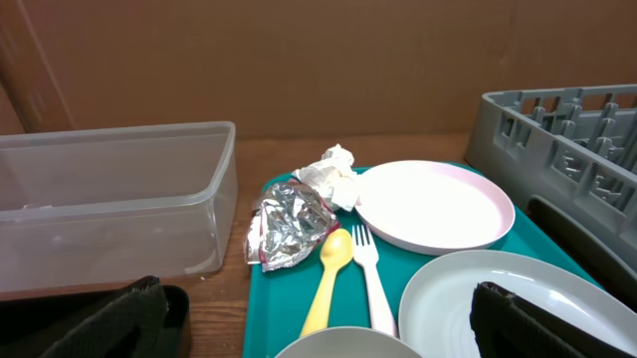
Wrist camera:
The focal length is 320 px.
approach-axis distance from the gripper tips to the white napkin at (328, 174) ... 27.2 cm.
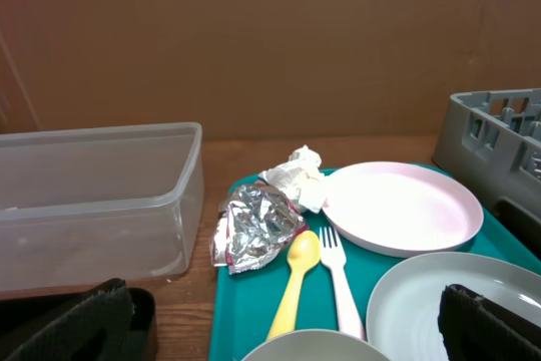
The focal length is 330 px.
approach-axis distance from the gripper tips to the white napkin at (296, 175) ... 27.2 cm.
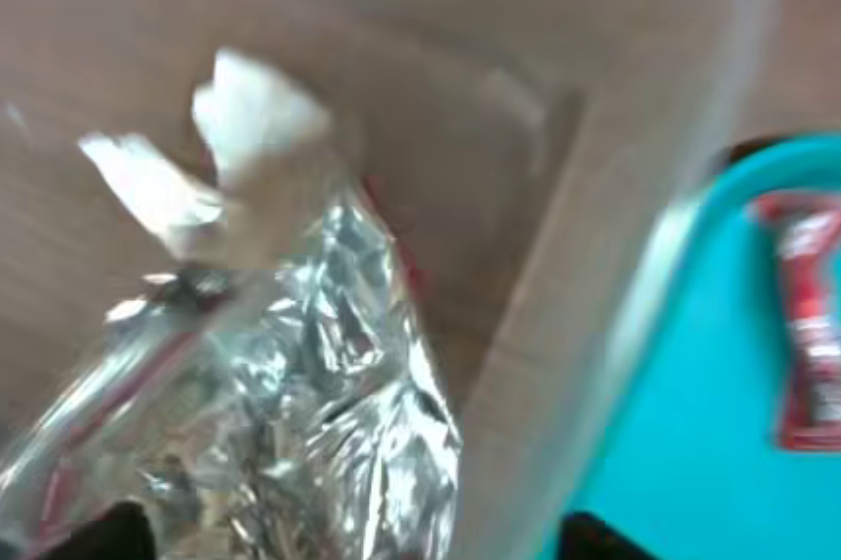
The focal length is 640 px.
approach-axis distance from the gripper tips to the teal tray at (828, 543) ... 9.6 cm.
